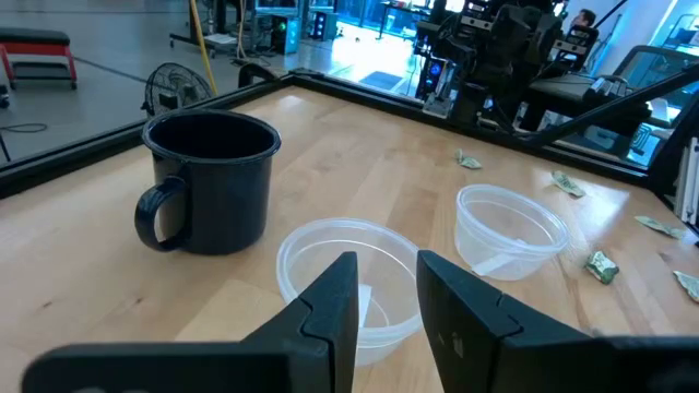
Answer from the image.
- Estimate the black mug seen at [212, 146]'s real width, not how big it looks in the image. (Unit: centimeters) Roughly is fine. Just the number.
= 8
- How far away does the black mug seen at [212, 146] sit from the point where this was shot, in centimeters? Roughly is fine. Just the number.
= 32
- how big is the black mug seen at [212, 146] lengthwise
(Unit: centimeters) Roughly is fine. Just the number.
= 13
